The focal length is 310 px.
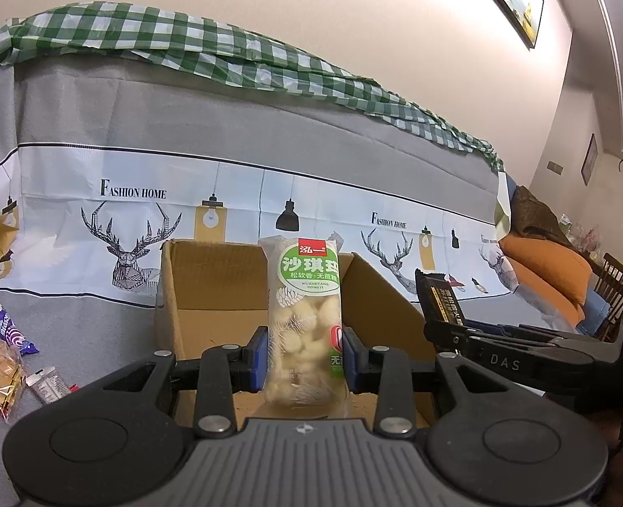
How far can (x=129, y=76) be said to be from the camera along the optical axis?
0.409 metres

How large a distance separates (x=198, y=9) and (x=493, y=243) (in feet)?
4.281

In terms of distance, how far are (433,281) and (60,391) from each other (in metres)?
0.383

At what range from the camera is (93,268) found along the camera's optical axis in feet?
1.328

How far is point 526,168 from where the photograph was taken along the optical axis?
1.504m

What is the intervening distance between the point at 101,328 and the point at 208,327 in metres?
0.146

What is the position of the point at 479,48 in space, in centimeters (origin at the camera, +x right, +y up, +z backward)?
(69.7, 85.3, -92.8)

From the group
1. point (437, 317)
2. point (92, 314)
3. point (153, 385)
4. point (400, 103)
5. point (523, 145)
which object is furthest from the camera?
point (523, 145)

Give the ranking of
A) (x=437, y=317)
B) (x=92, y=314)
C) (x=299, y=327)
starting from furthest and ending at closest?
(x=92, y=314), (x=437, y=317), (x=299, y=327)

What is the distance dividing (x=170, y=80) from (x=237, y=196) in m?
0.267

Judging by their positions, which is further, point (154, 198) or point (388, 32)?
point (388, 32)

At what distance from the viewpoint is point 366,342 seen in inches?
18.11

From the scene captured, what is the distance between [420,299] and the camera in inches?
10.47

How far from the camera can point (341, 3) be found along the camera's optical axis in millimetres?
644

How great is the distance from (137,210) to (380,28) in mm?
825

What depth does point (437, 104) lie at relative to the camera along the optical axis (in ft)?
3.079

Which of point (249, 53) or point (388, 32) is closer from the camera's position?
point (249, 53)

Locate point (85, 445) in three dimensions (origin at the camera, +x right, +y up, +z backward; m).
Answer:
(-0.046, -0.039, -0.041)

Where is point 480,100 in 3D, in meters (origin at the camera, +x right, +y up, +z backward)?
(0.718, 0.649, -1.047)

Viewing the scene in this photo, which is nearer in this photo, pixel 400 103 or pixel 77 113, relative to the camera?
pixel 77 113

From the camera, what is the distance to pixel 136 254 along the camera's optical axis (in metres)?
0.483

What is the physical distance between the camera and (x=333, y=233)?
2.394ft

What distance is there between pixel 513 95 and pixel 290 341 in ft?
5.441
